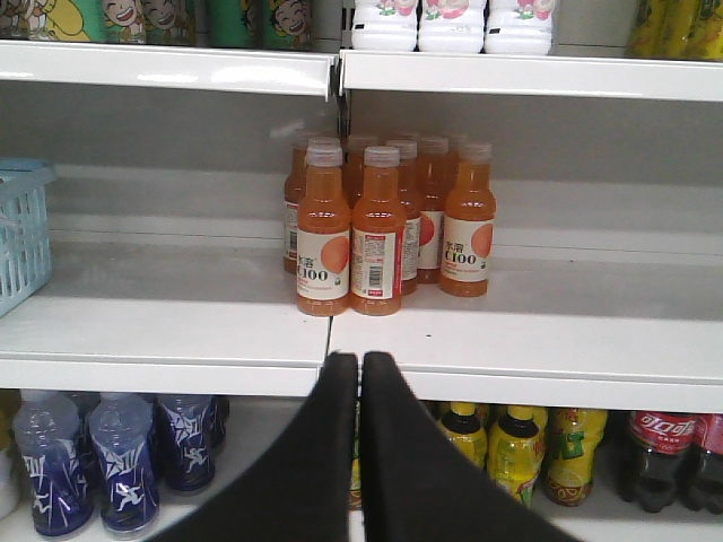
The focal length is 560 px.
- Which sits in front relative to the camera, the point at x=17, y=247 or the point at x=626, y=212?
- The point at x=17, y=247
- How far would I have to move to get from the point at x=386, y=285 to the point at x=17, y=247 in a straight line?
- 41.6 cm
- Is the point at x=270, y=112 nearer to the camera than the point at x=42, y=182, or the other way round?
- The point at x=42, y=182
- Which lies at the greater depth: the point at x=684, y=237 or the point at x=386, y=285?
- The point at x=684, y=237
